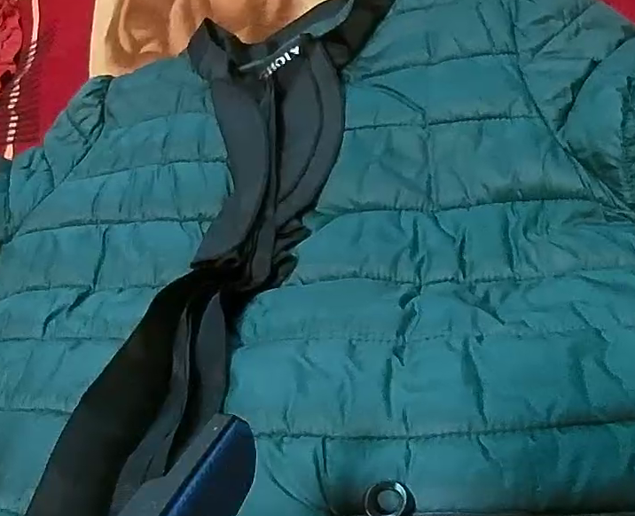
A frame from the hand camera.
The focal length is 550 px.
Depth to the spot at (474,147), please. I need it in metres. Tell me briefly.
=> Seen from the camera, the spot at (474,147) lies at a depth of 0.275 metres.
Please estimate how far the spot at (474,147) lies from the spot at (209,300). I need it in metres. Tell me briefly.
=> From the spot at (474,147) to the spot at (209,300) it is 0.154 metres.
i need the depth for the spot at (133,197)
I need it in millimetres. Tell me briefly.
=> The spot at (133,197) appears at a camera distance of 342 millimetres.
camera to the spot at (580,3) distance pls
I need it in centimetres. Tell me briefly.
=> Relative to the camera, the spot at (580,3) sits at a depth of 29.0 centimetres.
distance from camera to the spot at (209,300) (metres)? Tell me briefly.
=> In camera coordinates, the spot at (209,300) has a depth of 0.239 metres.
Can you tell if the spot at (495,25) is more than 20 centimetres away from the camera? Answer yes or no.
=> Yes.
